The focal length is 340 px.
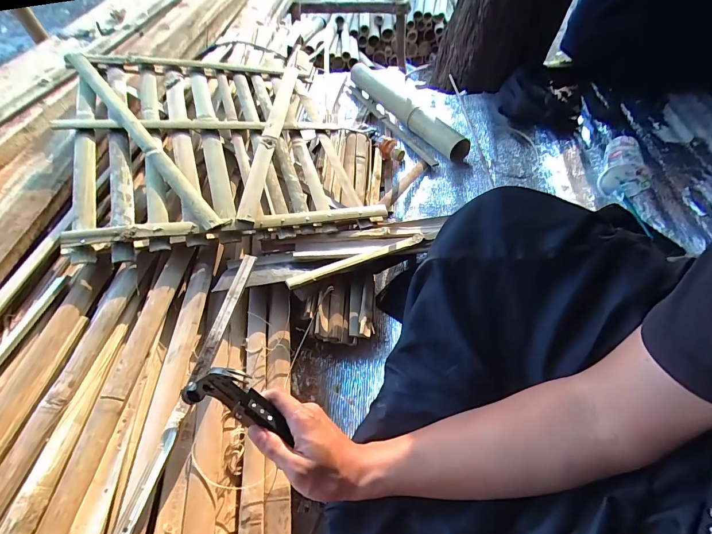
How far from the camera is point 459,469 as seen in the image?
32.7cm

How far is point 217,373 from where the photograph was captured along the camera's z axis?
31.9cm

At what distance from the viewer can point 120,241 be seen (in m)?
0.486

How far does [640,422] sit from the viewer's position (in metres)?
0.283

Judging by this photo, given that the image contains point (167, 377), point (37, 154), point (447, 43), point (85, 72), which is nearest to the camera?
point (167, 377)

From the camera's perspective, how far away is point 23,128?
676 millimetres

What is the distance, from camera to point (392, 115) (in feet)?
3.148

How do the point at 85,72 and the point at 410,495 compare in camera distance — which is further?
the point at 85,72

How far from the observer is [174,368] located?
452mm

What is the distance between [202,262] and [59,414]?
0.819ft

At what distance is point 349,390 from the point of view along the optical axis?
1.792 feet

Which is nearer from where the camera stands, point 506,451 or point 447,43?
point 506,451

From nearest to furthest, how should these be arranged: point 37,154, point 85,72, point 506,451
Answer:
point 506,451 < point 37,154 < point 85,72

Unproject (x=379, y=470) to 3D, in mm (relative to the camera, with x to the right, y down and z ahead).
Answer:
(24, 201, 337)

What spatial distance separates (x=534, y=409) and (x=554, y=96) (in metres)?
0.863

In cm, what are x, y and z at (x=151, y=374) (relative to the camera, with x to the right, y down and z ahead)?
(-27.0, 14.2, 45.2)

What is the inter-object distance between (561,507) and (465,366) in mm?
144

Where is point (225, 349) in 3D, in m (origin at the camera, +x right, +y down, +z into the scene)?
(-0.189, 0.120, 0.496)

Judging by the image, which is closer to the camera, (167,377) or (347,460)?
(347,460)

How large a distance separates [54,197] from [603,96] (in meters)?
1.395

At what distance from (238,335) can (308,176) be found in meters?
0.336

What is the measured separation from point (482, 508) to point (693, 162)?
961 mm

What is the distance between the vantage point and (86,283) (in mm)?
477
